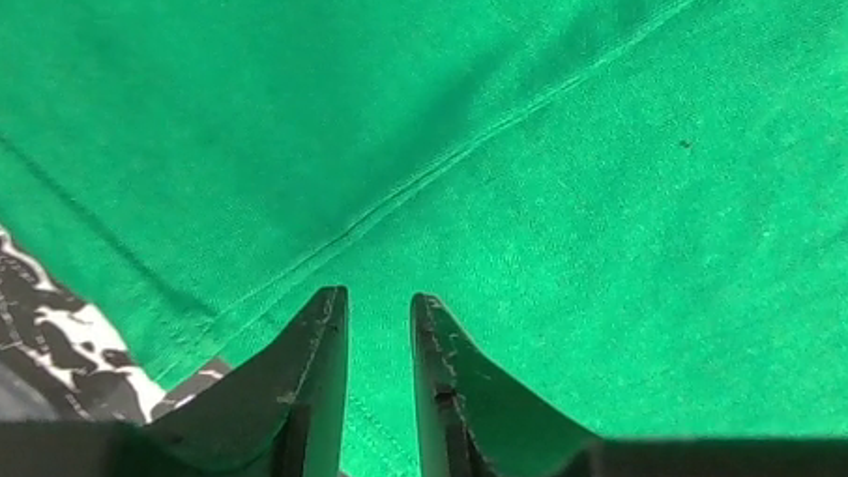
Please report the distance between the lens and the green cloth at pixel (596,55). Use a full sentence.
=> From where the picture was taken, the green cloth is about 143 mm away.
sideways move needed to align with the green cloth? Use a full sentence.
=> I need to move sideways to line up with the green cloth, and the move is 42 mm right.
